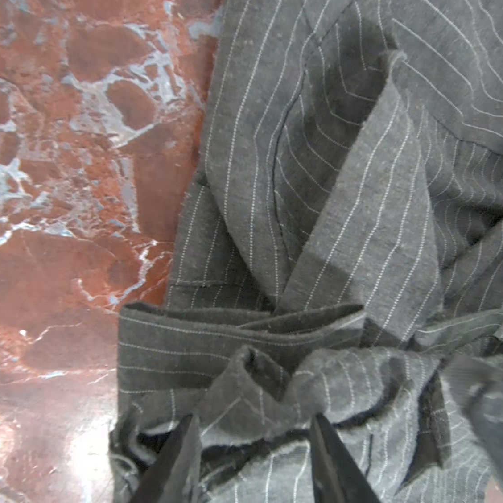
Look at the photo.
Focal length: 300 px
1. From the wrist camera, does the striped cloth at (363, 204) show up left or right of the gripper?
From what I can see, right.
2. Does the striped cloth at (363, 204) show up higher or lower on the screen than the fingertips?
In the 2D image, the striped cloth at (363, 204) appears higher than the fingertips.
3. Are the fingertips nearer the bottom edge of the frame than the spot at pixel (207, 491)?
No.
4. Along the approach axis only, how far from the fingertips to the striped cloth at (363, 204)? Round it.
0.06 m along the approach axis.
